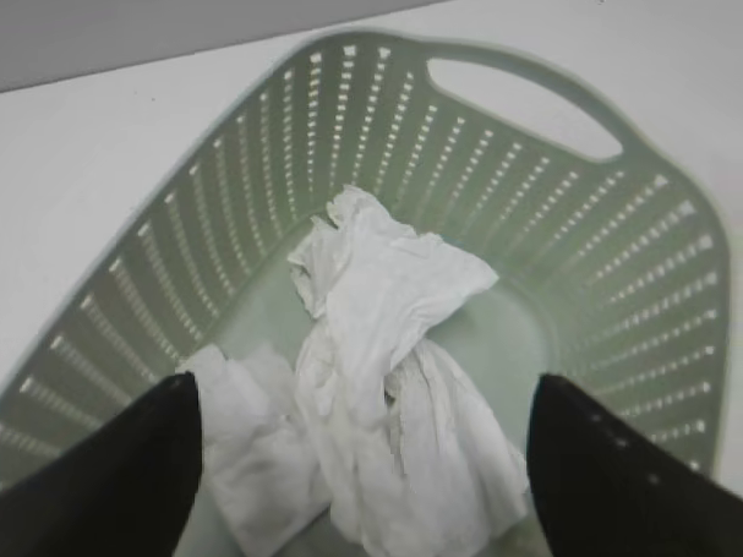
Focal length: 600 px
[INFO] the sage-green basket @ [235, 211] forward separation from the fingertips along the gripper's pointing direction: 0.110 m
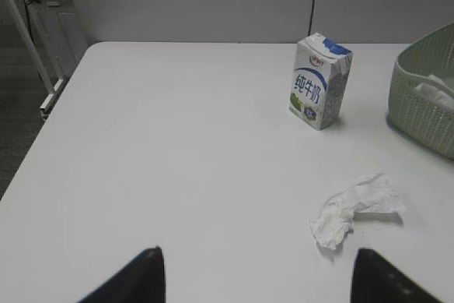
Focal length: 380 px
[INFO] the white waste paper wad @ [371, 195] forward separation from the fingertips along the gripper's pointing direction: 0.295 m
